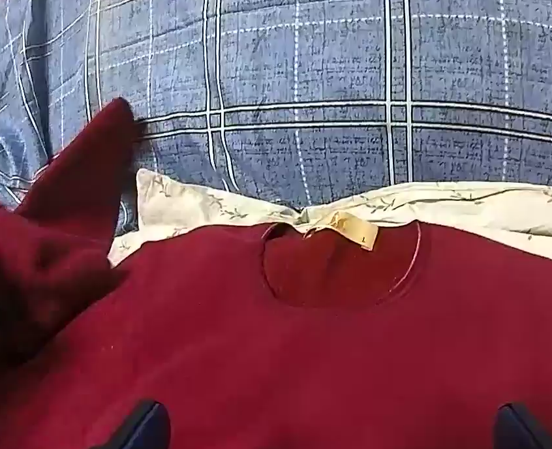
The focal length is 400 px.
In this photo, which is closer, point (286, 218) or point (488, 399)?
point (488, 399)

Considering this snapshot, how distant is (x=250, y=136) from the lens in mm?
322

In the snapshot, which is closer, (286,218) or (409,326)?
(409,326)

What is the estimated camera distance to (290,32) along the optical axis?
295 millimetres

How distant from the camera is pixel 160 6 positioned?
33.9 cm

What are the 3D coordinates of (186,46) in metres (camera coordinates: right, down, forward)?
(-0.084, -0.163, 0.335)

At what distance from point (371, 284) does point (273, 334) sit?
0.212ft

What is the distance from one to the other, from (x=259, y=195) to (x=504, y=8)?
247mm

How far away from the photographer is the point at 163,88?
35.1cm

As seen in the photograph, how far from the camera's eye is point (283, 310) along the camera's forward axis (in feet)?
0.674

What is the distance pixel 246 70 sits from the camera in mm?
314

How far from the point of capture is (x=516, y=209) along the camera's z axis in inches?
9.58

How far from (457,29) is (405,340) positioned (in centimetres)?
21.7

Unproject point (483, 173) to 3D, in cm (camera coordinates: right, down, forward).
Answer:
(14.5, -4.0, 25.9)

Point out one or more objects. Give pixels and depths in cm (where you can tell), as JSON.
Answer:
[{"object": "blue plaid quilt", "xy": [419, 37], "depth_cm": 25.6}, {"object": "sleeve", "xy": [60, 233]}]

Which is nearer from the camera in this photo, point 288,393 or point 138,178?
point 288,393

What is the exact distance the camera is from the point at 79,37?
0.390 m

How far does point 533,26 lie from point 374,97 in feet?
0.428
